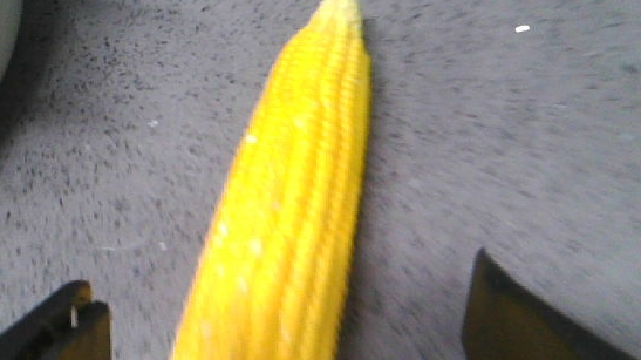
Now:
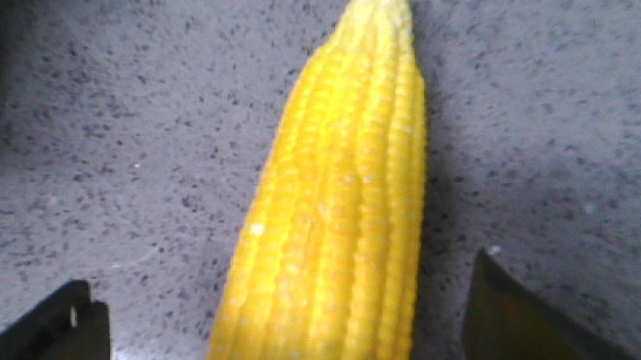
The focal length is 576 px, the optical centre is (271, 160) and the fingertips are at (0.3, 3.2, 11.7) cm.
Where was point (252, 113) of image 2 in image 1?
[244, 89]
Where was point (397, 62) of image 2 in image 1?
[350, 40]
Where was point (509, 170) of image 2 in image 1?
[429, 130]
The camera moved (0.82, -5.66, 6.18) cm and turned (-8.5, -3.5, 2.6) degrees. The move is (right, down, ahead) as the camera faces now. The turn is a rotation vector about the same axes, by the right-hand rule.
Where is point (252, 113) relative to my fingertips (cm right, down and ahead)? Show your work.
Same point in image 1: (244, 89)
Lens distortion: small
Corrected for the turn = (244, 89) rotated by (8.5, 3.5, -2.6) degrees = (274, 1)
Shift in y = 1 - 113 = -112 px
Pixels from centre = 1 - 160 = -159 px
Depth = (focal length * move down - pixels from centre * move ahead) / shift = (576 * (-5.66) - (-159) * 6.18) / (-112) = (-3260.16 - (-982.62)) / (-112) = -2277.54 / (-112) = 20.3 cm
Right of the camera = (x - centre x) * depth / focal length = (252 - 271) * 20.3 / 576 = -0.7 cm
Down from the camera = (y - centre y) * depth / focal length = (113 - 160) * 20.3 / 576 = -1.7 cm
Offset = (right, down, depth) - fingertips = (-0.7, -1.7, 20.3) - (0.3, 3.2, 11.7) = (-1.0, -4.9, 8.6) cm
Is that point where the fingertips would close? no
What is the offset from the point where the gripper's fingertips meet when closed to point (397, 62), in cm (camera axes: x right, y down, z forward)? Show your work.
Same point in image 1: (350, 40)
Lens distortion: small
Corrected for the turn = (350, 40) rotated by (8.5, 3.5, -2.6) degrees = (383, -59)
Shift in y = -59 - 62 = -121 px
Pixels from centre = -59 - 160 = -219 px
Depth = (focal length * move down - pixels from centre * move ahead) / shift = (576 * (-5.66) - (-219) * 6.18) / (-121) = (-3260.16 - (-1353.42)) / (-121) = -1906.74 / (-121) = 15.8 cm
Right of the camera = (x - centre x) * depth / focal length = (397 - 271) * 15.8 / 576 = 3.5 cm
Down from the camera = (y - centre y) * depth / focal length = (62 - 160) * 15.8 / 576 = -2.7 cm
Offset = (right, down, depth) - fingertips = (3.5, -2.7, 15.8) - (0.3, 3.2, 11.7) = (3.2, -5.9, 4.1) cm
Is that point where the fingertips would close? no
